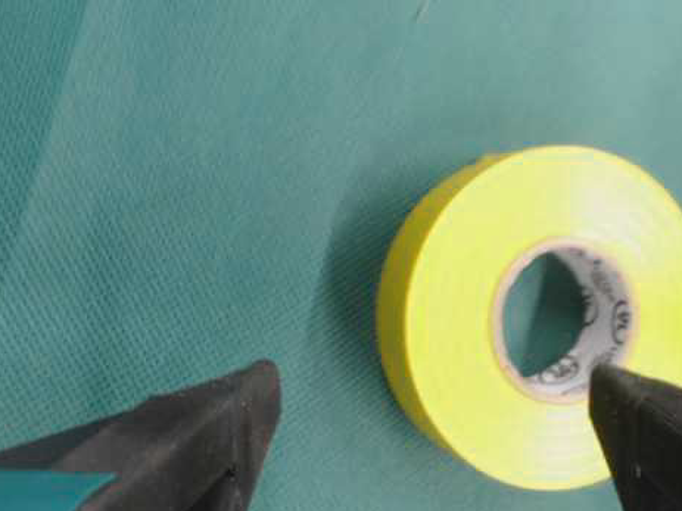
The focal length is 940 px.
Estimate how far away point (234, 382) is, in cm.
14.6
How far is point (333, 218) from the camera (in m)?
0.206
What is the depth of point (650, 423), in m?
0.139
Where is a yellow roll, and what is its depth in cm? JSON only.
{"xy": [581, 205], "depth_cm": 21.0}
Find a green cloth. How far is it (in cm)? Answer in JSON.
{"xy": [190, 177], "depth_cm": 19.3}
